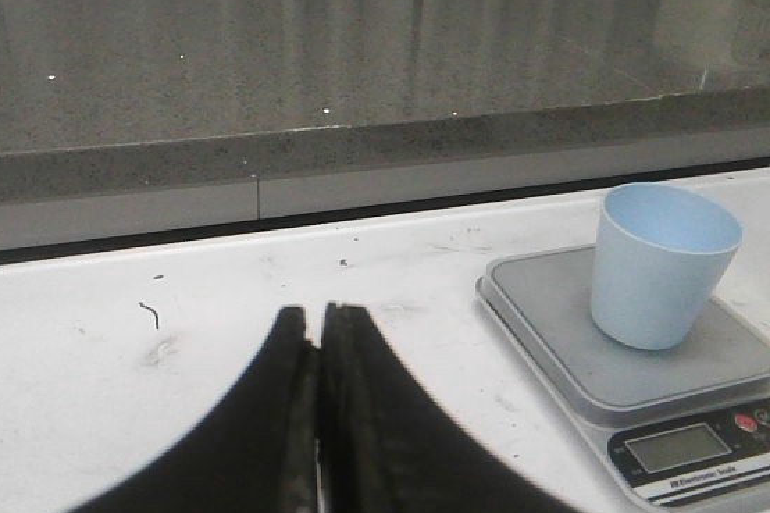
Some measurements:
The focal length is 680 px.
Q1. Could you work out the distance between the cup at (635, 266) and the scale at (676, 419)? Use centimetres. Tell me briefly.
A1. roughly 9.3 cm

